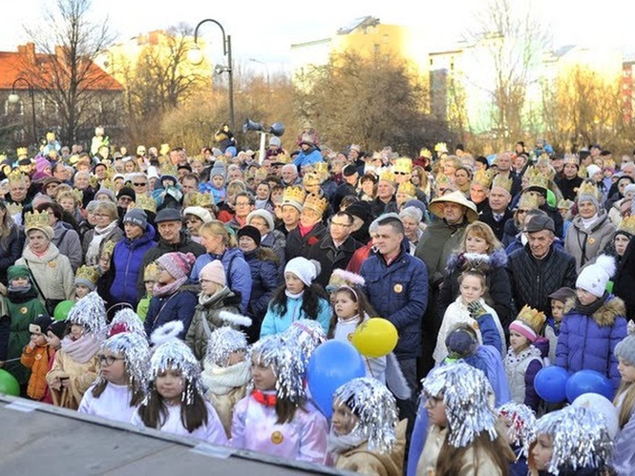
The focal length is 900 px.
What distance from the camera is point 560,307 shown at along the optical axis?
708 centimetres

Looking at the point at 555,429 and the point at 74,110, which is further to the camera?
the point at 74,110

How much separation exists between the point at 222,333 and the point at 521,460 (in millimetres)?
2096

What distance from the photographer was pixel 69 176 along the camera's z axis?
16.0 meters

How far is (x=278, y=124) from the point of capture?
2079 cm

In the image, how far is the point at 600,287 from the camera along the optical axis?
643 cm

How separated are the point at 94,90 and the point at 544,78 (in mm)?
23296

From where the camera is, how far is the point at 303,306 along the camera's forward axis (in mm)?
6970

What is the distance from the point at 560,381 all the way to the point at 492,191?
3.83 metres

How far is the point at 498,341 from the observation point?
21.2ft

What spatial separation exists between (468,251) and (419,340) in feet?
2.67

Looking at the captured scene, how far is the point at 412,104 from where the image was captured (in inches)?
1619

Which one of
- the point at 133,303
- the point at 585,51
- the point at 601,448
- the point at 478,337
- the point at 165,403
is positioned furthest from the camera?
the point at 585,51

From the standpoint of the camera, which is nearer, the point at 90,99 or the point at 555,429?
the point at 555,429

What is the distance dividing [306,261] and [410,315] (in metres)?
0.90

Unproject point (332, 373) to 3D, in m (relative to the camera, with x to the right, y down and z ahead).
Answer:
(0.09, 0.79, 5.26)

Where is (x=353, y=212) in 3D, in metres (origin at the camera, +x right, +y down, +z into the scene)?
(0.37, -0.26, 9.11)

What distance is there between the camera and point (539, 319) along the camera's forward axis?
22.7 ft

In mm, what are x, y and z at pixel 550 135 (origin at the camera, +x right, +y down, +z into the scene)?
(11023, -4834, 42641)

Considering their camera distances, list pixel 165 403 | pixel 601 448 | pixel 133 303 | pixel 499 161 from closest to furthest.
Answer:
1. pixel 601 448
2. pixel 165 403
3. pixel 133 303
4. pixel 499 161

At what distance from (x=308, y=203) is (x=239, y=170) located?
6.86 metres

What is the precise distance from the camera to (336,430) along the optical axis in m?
4.90

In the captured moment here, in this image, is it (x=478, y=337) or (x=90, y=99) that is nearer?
(x=478, y=337)
